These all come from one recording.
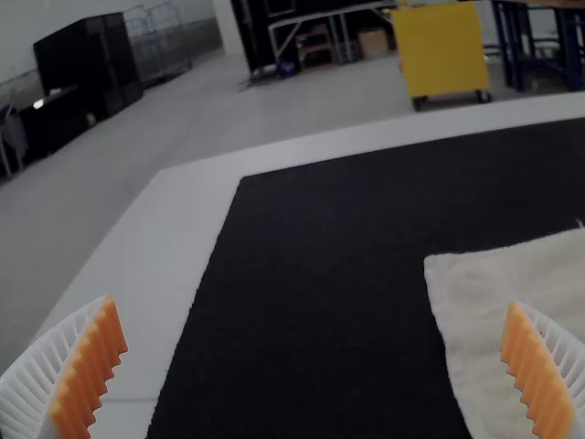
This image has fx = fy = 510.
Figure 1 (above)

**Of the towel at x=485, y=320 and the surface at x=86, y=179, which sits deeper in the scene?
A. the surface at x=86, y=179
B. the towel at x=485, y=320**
A

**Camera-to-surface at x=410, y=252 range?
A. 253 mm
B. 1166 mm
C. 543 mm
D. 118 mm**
C

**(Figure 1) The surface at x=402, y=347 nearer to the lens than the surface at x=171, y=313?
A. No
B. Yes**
B

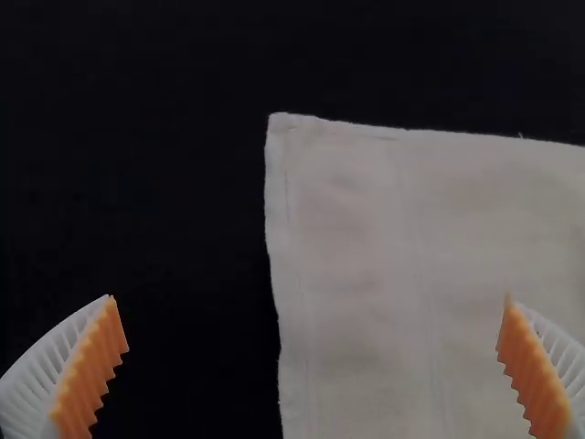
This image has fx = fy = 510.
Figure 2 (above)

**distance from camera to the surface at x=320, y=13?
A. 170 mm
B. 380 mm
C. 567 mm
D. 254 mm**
B

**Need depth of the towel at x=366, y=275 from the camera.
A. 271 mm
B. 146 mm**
A

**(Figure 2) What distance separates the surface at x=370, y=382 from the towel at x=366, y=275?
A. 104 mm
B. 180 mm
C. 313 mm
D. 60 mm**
D

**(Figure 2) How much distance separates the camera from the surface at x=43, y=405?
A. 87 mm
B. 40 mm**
A

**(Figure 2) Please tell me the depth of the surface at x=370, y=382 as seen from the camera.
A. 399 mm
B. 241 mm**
B

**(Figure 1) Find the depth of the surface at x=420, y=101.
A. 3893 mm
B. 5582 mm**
A

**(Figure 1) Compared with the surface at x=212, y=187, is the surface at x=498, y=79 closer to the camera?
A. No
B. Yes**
A

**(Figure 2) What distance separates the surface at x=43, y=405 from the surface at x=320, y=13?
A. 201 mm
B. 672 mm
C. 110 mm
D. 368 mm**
D

